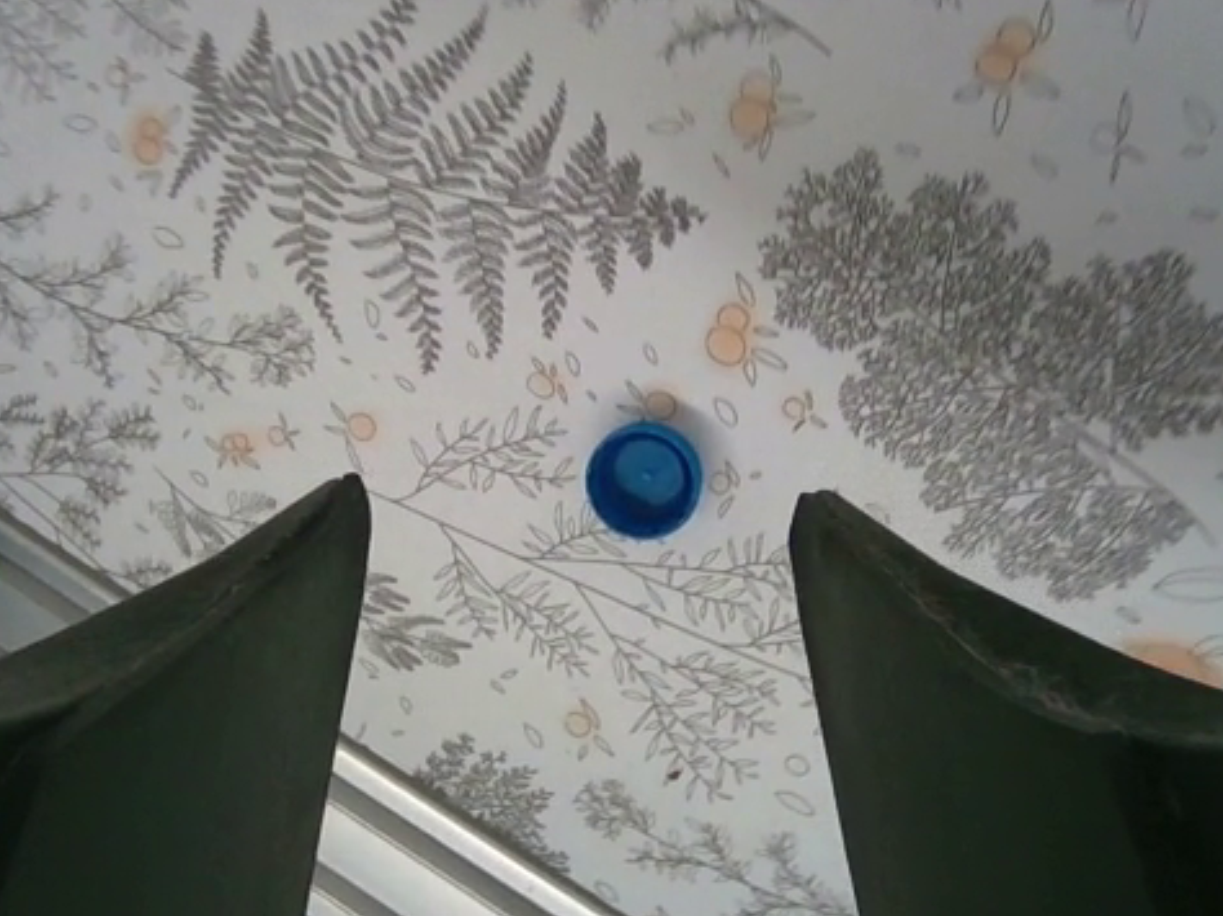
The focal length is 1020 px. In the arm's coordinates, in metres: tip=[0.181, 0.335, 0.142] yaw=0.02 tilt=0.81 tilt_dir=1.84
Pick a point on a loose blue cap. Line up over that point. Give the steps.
Loose blue cap: pixel (643, 481)
Spot straight below the gripper: (706, 402)
Gap right in the image: about -0.016 m
Gap up in the image: about -0.022 m
Image right, in the arm's axes = (cos(yaw), sin(yaw)) = (cos(0.02), sin(0.02)) = (1.000, 0.020)
Image up, in the arm's axes = (-sin(yaw), cos(yaw)) = (-0.020, 1.000)
Move = gap right * image right + gap up * image up = -0.016 * (1.000, 0.020) + (-0.022) * (-0.020, 1.000) = (-0.016, -0.022) m
Goal = tip + move = (0.181, 0.335) + (-0.016, -0.022) = (0.165, 0.313) m
Length of the move = sqrt((-0.016)^2 + (-0.022)^2) = 0.027 m
Lined up already (within 0.02 m)? 0.027 >= 0.02, so no
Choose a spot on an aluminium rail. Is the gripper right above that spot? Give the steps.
Aluminium rail: pixel (509, 870)
Spot straight below the gripper: (706, 402)
Gap right in the image: about -0.058 m
Gap up in the image: about -0.145 m
Image right, in the arm's axes = (cos(yaw), sin(yaw)) = (cos(0.02), sin(0.02)) = (1.000, 0.020)
Image up, in the arm's axes = (-sin(yaw), cos(yaw)) = (-0.020, 1.000)
Move = gap right * image right + gap up * image up = -0.058 * (1.000, 0.020) + (-0.145) * (-0.020, 1.000) = (-0.055, -0.146) m
Goal = tip + move = (0.181, 0.335) + (-0.055, -0.146) = (0.126, 0.189) m
Length of the move = sqrt((-0.055)^2 + (-0.146)^2) = 0.156 m
Lined up (within 0.02 m)? 0.156 >= 0.02, so no
